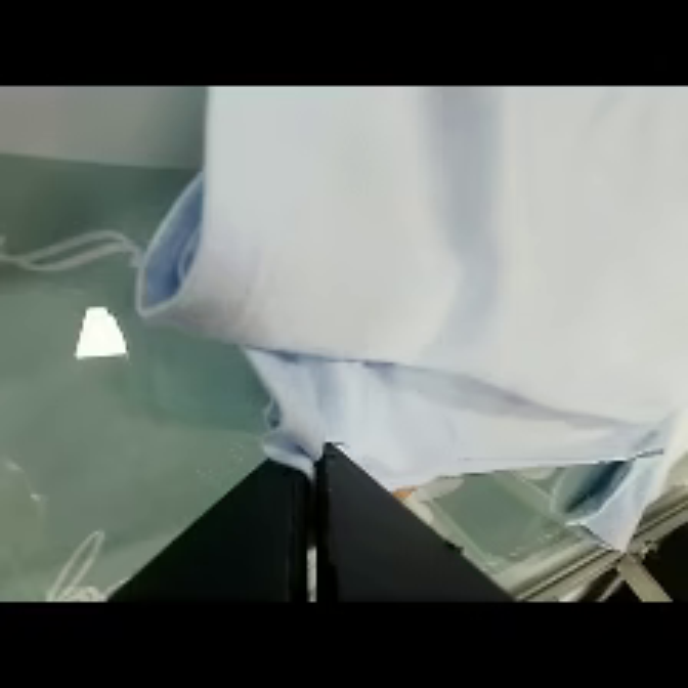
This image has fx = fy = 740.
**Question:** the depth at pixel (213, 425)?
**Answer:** roughly 21.9cm

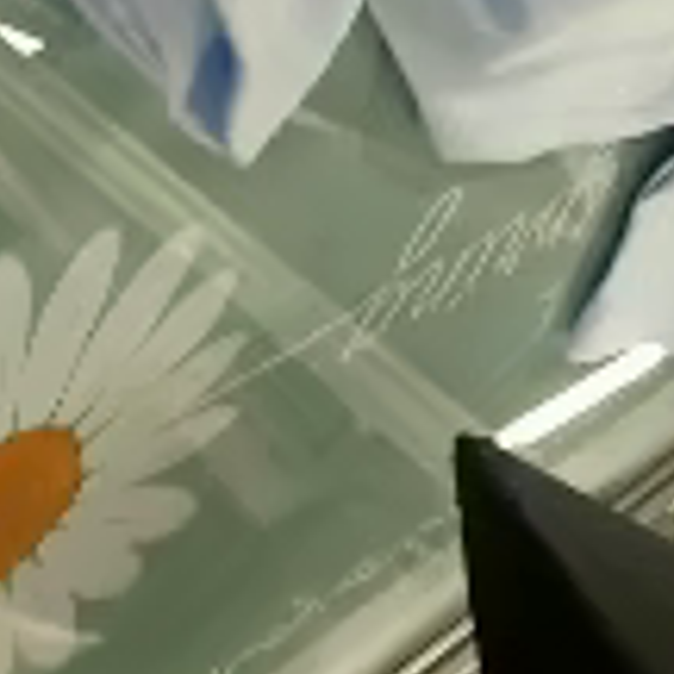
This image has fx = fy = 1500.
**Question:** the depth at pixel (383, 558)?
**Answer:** roughly 43.3cm

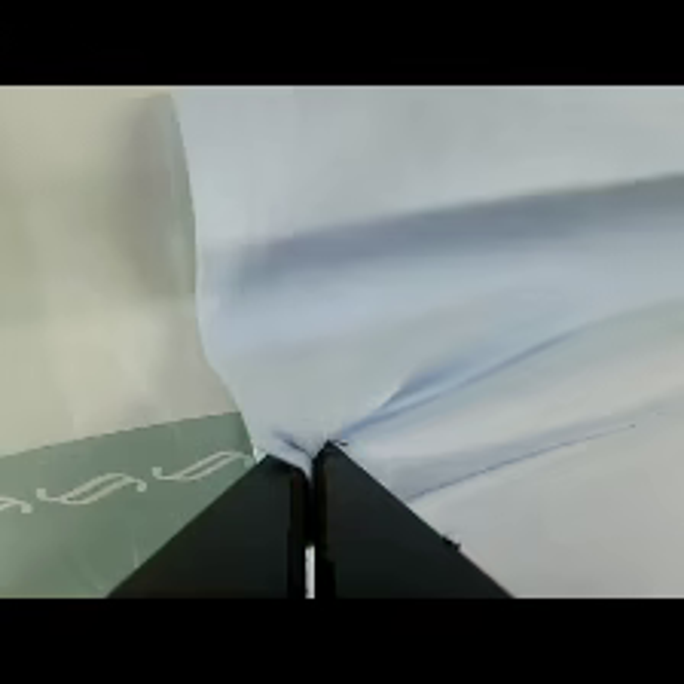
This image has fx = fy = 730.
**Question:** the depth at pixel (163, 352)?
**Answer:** roughly 22.6cm

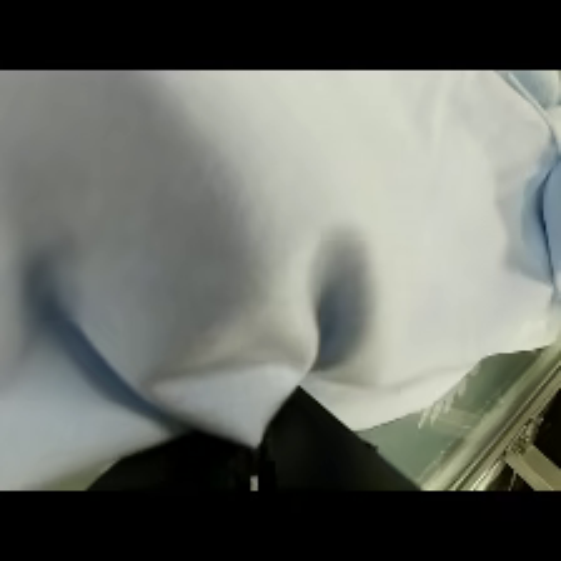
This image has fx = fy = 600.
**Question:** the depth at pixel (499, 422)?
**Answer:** roughly 57.3cm

